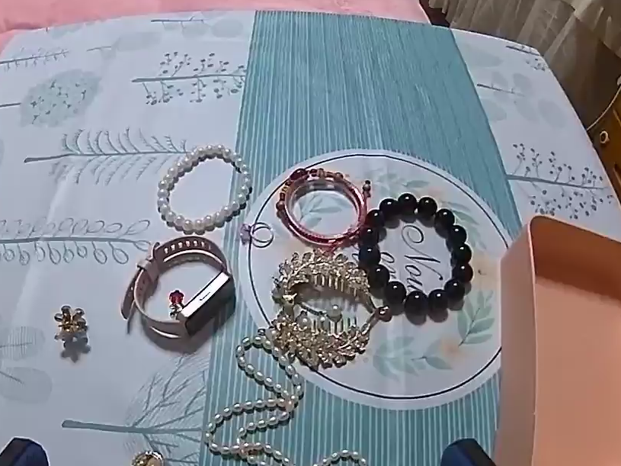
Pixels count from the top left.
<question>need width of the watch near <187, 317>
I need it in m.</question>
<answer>0.061</answer>
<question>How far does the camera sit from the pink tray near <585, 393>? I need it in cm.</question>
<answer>26.4</answer>
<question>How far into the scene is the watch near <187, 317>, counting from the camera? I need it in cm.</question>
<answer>27.3</answer>
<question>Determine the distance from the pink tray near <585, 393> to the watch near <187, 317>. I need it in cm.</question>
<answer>28.0</answer>
